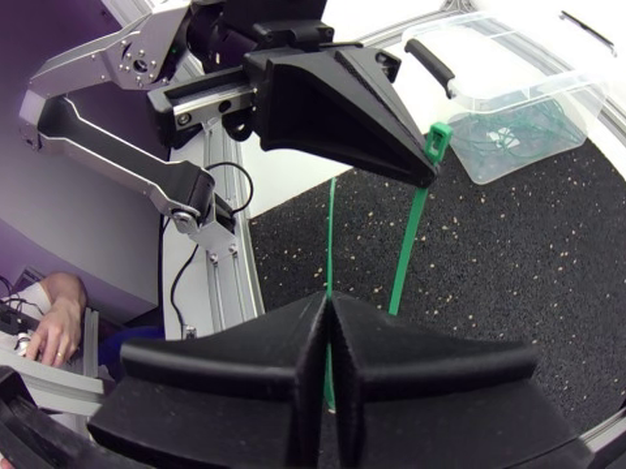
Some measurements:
**Question:** Is the spot at pixel (361, 30) or the spot at pixel (582, 255) the nearer one? Use a full sentence.
**Answer:** When the spot at pixel (361, 30) and the spot at pixel (582, 255) are compared by distance to the camera, the closer is the spot at pixel (582, 255).

**Question:** Based on this photo, what's the distance between the spot at pixel (316, 159) and the spot at pixel (582, 255)? Use a full sentence.
**Answer:** The Euclidean distance from the spot at pixel (316, 159) to the spot at pixel (582, 255) measures 455 millimetres.

**Question:** Guess how far the spot at pixel (531, 322) is from the lens. Use a full sentence.
**Answer:** The spot at pixel (531, 322) is at a depth of 263 millimetres.

**Question:** What's the depth of the spot at pixel (145, 26) in this frame? Use a full sentence.
**Answer:** The camera sees the spot at pixel (145, 26) at a depth of 151 millimetres.

**Question:** Give the depth of the spot at pixel (483, 271) relative to the camera. Use a full sentence.
**Answer:** The camera depth at the spot at pixel (483, 271) is 316 millimetres.

**Question:** Using depth, how far is the spot at pixel (361, 30) from the spot at pixel (483, 271)? Use a full sentence.
**Answer:** The estimated distance from the spot at pixel (483, 271) to the spot at pixel (361, 30) is 646 millimetres.

**Question:** Which is nearer to the camera, would you say: the spot at pixel (316, 159) or the spot at pixel (201, 43)? Use a full sentence.
**Answer:** Of the spot at pixel (201, 43) and the spot at pixel (316, 159), the one nearer the lens is the spot at pixel (201, 43).

